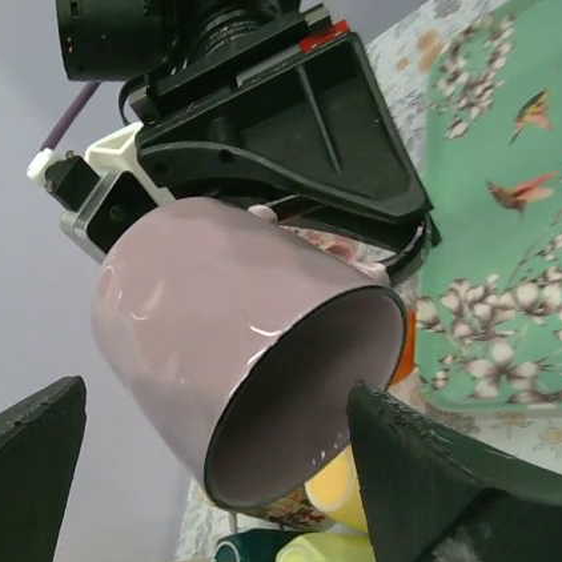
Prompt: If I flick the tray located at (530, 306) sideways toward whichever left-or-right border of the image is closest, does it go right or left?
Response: right

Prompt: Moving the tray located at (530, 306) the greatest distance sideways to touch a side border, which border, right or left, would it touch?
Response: left

